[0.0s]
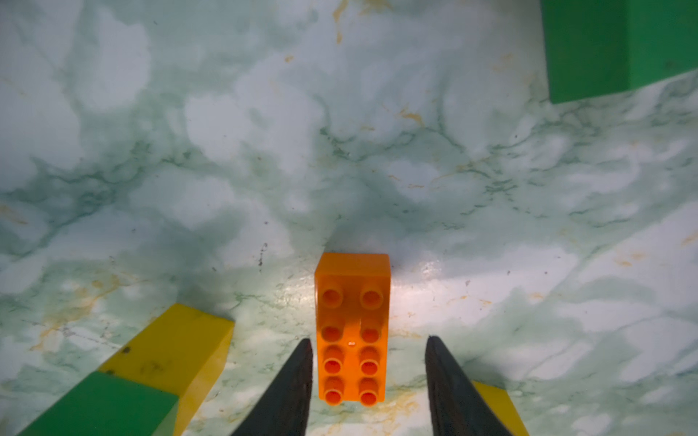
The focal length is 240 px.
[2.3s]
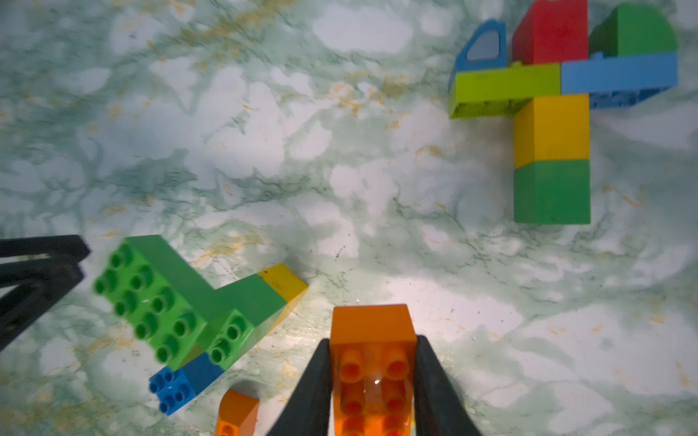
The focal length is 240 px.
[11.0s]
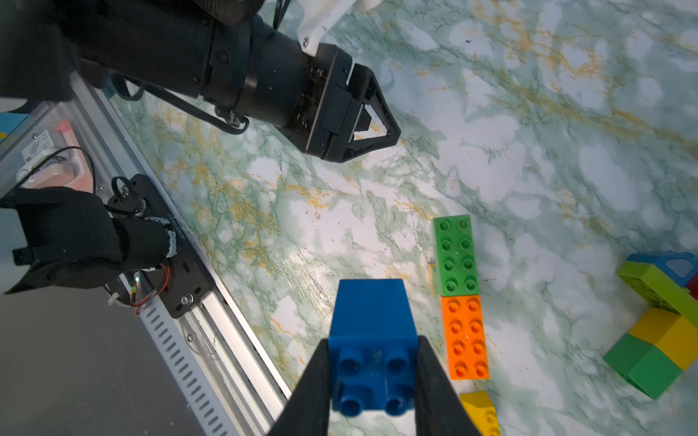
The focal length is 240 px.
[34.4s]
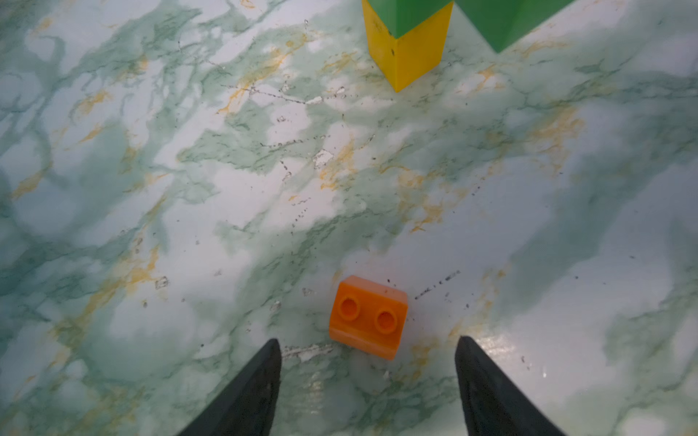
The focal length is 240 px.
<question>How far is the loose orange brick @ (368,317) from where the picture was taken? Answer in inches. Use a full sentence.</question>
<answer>The loose orange brick @ (368,317) appears at a camera distance of 4.3in.</answer>
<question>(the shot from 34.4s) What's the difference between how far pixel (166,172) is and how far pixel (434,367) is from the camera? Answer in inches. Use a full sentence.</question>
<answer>The extra depth of pixel (166,172) over pixel (434,367) is 1.4in.</answer>
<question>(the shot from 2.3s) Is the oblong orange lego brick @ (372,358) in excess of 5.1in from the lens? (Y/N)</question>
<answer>N</answer>
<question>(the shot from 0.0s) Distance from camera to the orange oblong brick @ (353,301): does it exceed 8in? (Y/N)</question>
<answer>N</answer>
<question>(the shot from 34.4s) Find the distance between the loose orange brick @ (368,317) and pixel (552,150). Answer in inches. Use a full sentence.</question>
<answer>A string stretched from the loose orange brick @ (368,317) to pixel (552,150) would measure 5.2in.</answer>
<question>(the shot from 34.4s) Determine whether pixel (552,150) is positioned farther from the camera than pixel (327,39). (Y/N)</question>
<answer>N</answer>
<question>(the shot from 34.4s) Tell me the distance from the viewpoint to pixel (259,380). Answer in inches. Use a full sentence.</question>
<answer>The camera sees pixel (259,380) at a depth of 2.9in.</answer>
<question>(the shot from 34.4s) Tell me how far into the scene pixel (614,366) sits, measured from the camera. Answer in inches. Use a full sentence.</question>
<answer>The z-distance from the camera to pixel (614,366) is 4.7in.</answer>
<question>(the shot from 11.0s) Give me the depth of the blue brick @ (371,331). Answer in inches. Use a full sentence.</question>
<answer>The distance between the lens and the blue brick @ (371,331) is 3.4in.</answer>
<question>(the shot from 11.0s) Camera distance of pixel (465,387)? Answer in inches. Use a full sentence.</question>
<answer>Looking through the camera, pixel (465,387) is about 11.3in away.</answer>
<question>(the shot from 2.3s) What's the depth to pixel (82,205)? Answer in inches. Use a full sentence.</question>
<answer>Pixel (82,205) has a depth from the camera of 9.7in.</answer>
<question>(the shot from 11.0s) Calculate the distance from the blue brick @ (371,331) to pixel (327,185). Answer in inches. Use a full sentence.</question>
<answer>distance from the blue brick @ (371,331) to pixel (327,185) is roughly 10.1in</answer>
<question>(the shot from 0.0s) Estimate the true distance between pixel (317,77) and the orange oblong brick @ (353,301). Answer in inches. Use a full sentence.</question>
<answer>Measured point to point, pixel (317,77) and the orange oblong brick @ (353,301) are 3.4in apart.</answer>
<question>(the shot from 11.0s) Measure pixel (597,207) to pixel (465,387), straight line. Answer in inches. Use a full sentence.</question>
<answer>The distance from pixel (597,207) to pixel (465,387) is 9.8in.</answer>
